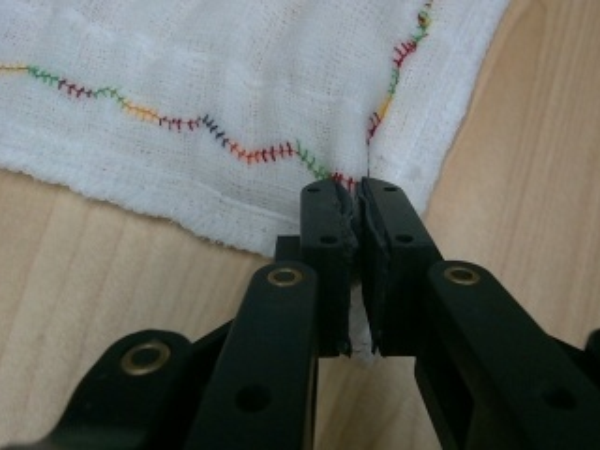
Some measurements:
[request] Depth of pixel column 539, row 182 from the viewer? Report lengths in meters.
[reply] Close to 0.121 m.
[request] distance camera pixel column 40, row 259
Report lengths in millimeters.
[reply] Around 113 mm.
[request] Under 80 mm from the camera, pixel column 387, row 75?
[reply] no
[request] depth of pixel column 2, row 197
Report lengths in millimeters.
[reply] I'd estimate 119 mm.
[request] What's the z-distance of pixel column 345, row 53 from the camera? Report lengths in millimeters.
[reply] Pixel column 345, row 53 sits about 110 mm away.
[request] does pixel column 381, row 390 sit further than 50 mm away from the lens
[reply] yes
